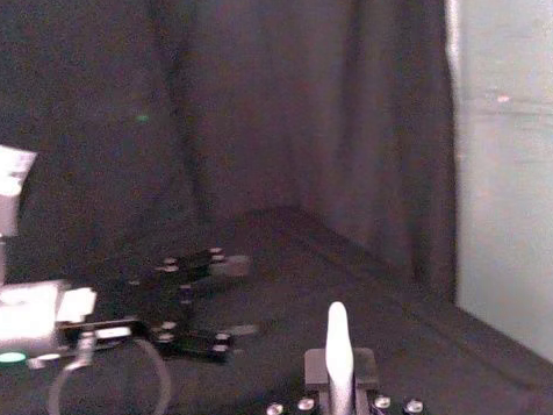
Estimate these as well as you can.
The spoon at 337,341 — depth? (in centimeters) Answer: 15.1 centimeters
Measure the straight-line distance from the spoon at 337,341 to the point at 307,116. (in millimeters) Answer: 725 millimeters
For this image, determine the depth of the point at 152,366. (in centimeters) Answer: 49.9 centimeters
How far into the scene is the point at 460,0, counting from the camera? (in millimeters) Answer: 755 millimeters
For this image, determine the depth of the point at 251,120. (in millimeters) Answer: 834 millimeters
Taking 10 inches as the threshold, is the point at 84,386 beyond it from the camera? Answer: Yes
